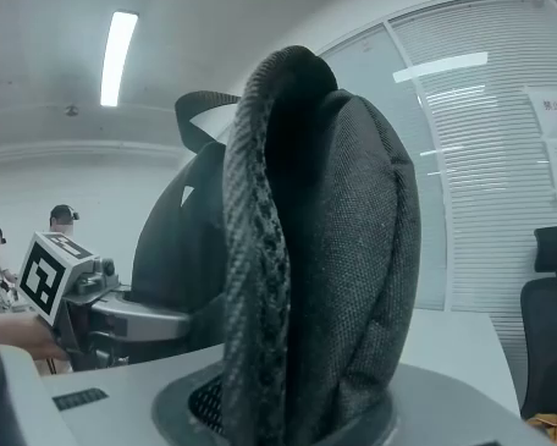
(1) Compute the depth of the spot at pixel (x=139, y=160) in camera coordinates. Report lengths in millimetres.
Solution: 2669 mm
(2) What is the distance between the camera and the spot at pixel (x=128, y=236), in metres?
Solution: 2.357 m
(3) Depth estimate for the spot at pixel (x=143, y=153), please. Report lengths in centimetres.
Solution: 264.4 cm
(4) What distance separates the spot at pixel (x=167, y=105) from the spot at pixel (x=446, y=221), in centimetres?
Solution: 355.5 cm
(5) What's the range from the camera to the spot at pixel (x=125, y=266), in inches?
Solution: 87.5 in
